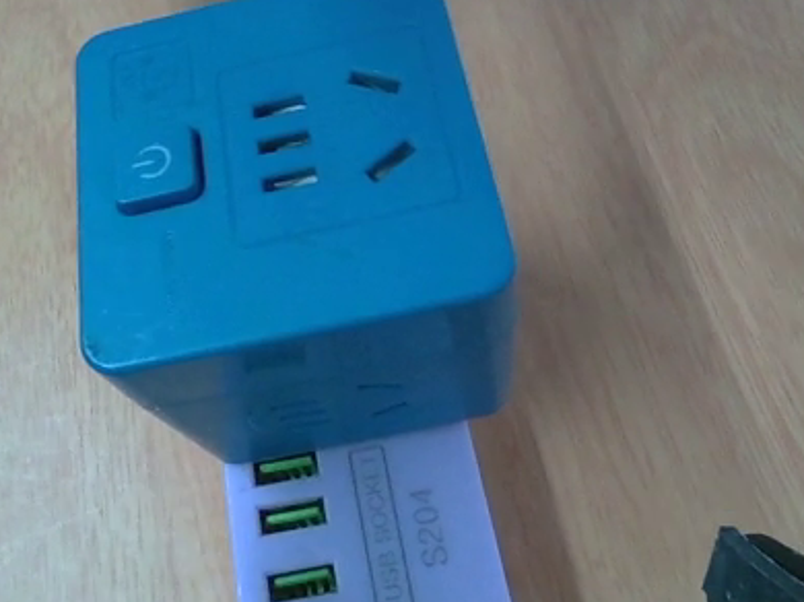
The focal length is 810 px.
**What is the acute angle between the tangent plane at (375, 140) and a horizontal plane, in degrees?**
3 deg

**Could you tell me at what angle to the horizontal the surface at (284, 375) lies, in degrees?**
88 deg

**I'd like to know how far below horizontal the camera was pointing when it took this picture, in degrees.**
64 deg

